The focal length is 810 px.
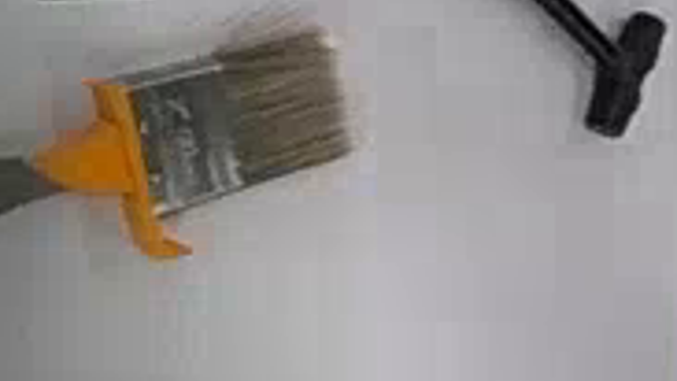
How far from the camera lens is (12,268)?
0.903 feet

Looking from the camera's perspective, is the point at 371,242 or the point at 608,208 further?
the point at 608,208

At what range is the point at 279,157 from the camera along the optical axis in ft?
1.019

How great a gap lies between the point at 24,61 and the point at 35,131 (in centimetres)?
2.2

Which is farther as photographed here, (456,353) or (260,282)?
(456,353)

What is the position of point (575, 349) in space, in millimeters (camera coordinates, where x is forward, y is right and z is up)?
(474, 145, -98)

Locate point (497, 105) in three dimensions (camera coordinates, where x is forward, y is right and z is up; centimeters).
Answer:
(39.5, 8.0, 4.2)

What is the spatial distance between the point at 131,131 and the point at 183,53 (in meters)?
0.039

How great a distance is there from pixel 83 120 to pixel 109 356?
8.6 cm

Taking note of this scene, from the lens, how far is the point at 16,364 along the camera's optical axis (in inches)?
11.08

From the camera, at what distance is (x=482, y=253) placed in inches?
16.04

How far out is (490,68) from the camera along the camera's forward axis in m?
0.386

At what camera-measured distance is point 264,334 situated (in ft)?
1.108

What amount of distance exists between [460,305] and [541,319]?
71 millimetres

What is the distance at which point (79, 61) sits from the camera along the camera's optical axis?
10.85 inches

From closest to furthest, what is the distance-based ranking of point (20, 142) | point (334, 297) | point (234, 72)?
point (20, 142) < point (234, 72) < point (334, 297)

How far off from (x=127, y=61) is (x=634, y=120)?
12.08 inches

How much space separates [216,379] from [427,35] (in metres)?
0.173

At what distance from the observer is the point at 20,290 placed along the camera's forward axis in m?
0.278

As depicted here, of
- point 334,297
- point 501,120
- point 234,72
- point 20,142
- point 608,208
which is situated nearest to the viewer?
point 20,142

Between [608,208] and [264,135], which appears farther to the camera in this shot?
[608,208]

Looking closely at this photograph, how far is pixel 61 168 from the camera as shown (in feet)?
0.872

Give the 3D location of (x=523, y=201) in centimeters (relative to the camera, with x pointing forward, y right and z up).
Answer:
(42.0, 9.9, -0.6)
